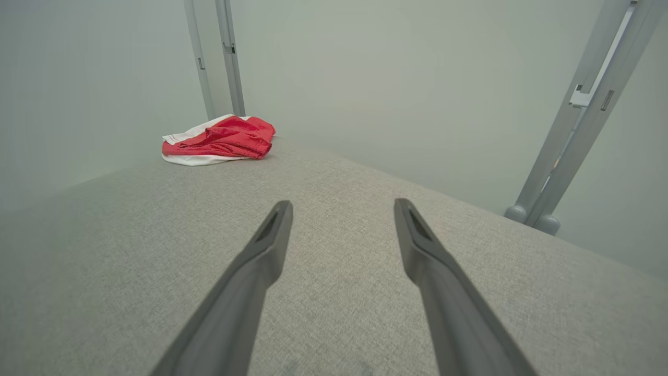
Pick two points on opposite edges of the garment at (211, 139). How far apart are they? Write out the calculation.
True size ≈ 20.4 cm
Edges: (163, 145), (274, 133)
Size in the image = √((274 − 163)² + (145 − 133)²) = 112 px
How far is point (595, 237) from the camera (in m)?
0.509
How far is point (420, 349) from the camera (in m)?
0.174
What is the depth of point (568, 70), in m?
0.430
